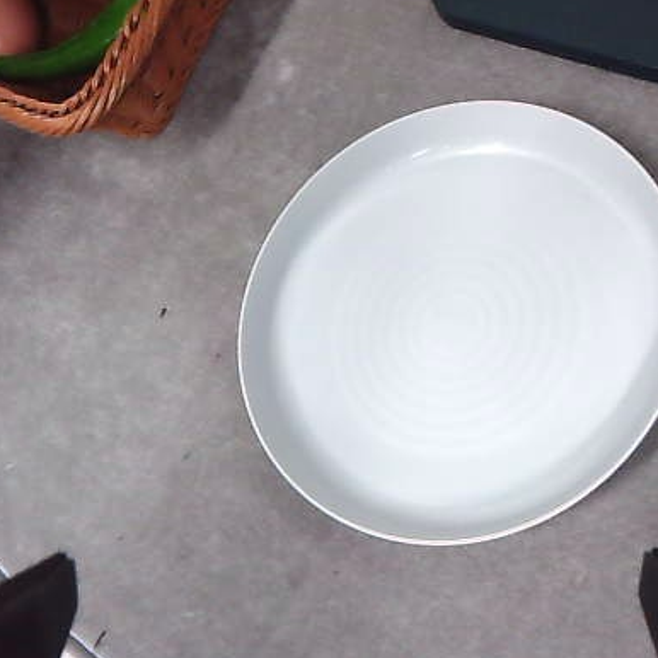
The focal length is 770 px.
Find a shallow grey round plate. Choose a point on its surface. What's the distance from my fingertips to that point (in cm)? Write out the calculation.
Where the fingertips would meet: at (364, 576), depth ≈ 12.3 cm
Shallow grey round plate: at (462, 317), depth ≈ 32.0 cm
Ahead = object depth - fingertip depth = 32.0 - 12.3 = 19.7 cm
Right of the fingertips ≈ 4.3 cm
Down from the fingertips ≈ -6.0 cm
Total distance = √(ahead² + right² + down²) = √(19.7² + 4.3² + (-6.0)²) = 21.0 cm
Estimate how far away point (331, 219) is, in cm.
35.2
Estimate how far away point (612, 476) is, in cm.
28.6
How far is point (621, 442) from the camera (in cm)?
27.4
